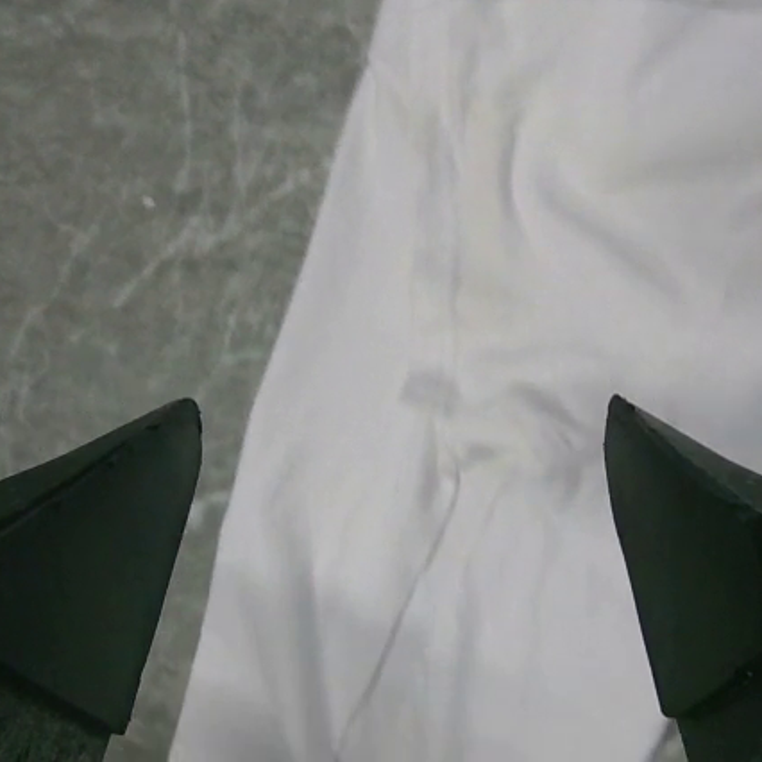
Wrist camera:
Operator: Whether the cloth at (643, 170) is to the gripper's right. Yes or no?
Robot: Yes
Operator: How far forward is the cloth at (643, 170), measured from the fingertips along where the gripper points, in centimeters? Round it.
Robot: About 16 cm.
